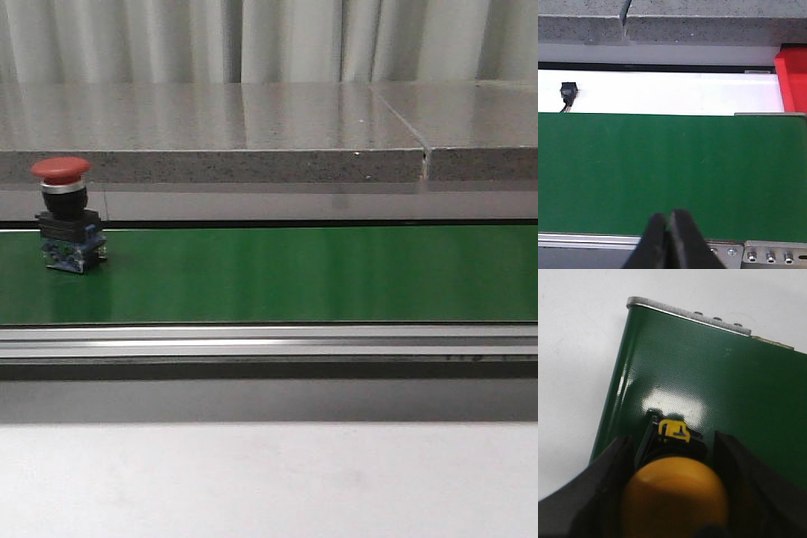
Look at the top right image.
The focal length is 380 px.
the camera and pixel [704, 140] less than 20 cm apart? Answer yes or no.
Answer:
No
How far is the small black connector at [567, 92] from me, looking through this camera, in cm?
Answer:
Approx. 53 cm
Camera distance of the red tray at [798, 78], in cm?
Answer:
Approx. 56 cm
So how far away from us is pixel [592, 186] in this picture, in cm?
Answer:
Approx. 34 cm
